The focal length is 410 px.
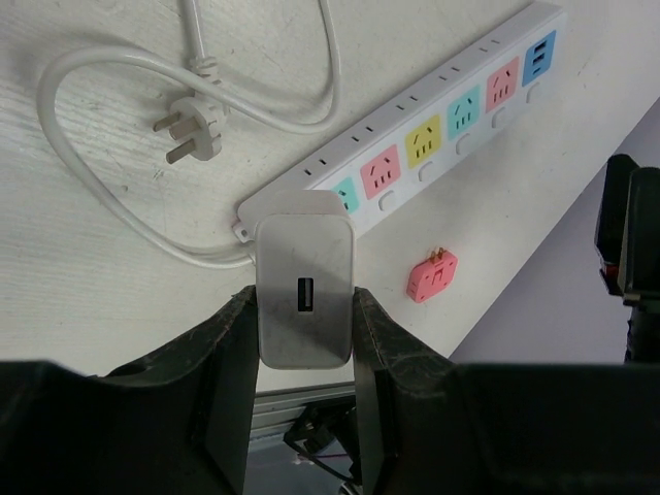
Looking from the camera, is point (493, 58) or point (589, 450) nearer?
point (589, 450)

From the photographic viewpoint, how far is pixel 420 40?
0.286 m

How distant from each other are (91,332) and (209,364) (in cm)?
23.7

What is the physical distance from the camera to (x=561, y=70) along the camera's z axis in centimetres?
41.2

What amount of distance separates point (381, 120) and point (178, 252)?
0.168 m

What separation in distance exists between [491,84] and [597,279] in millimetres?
513

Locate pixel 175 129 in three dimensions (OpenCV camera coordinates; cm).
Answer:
(-7.8, -6.5, 21.3)

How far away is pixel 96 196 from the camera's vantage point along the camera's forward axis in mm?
220

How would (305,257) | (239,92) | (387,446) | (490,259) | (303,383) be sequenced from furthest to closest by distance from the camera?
(490,259), (303,383), (239,92), (305,257), (387,446)

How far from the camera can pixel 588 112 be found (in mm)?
505

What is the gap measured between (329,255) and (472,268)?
503 millimetres

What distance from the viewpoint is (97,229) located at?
0.233m

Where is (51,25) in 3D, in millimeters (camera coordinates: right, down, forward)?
(-115, -96, 170)

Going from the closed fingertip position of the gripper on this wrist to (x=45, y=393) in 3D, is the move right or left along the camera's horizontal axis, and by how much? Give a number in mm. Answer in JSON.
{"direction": "left", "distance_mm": 21}

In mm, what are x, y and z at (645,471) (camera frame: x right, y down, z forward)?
(23, 16, 29)

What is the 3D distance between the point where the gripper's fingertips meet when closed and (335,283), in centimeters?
2.2

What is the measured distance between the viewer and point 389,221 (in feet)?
1.294

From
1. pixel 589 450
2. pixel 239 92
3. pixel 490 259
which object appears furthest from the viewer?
pixel 490 259

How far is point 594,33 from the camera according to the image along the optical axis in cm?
40.8

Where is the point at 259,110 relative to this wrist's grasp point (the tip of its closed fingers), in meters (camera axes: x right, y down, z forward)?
(-0.031, -0.097, 0.081)

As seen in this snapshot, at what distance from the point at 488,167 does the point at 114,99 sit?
374 millimetres

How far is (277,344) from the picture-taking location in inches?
5.38

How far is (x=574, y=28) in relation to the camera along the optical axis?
1.256 feet

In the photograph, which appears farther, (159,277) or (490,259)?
(490,259)

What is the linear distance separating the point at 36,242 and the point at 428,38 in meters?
0.285

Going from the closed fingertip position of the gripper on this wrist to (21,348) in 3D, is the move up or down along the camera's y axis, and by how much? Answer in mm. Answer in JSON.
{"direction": "down", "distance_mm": 43}

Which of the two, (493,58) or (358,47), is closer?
(358,47)
